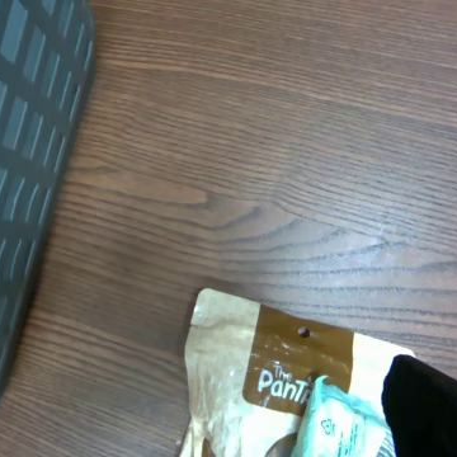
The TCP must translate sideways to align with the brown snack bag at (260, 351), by five centimetres to the right.
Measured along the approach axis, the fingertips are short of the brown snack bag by fourteen centimetres.
